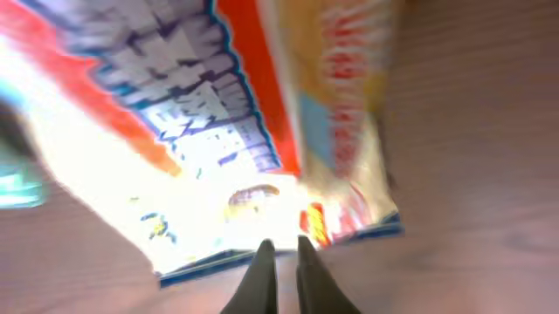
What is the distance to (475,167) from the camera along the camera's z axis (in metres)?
0.159

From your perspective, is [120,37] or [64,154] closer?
[120,37]

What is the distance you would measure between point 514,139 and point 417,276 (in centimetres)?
14.7

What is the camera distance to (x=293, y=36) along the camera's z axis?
102 mm

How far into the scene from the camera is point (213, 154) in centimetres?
13.1

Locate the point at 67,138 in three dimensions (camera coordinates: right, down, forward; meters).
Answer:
(-0.093, -0.008, 0.125)

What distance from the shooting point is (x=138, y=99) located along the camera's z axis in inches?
4.32

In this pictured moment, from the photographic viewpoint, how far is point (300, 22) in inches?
3.87

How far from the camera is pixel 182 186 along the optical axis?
0.143 metres

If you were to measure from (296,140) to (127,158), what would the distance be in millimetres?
79

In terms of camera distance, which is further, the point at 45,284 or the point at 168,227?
the point at 45,284

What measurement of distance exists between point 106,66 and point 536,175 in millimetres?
231

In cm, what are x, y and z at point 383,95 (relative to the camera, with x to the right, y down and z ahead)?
(4.7, -2.7, 12.5)

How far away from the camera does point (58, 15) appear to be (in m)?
0.086

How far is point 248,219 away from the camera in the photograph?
155 mm

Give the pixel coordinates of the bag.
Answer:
[218, 131]

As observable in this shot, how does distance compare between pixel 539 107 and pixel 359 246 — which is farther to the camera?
pixel 359 246
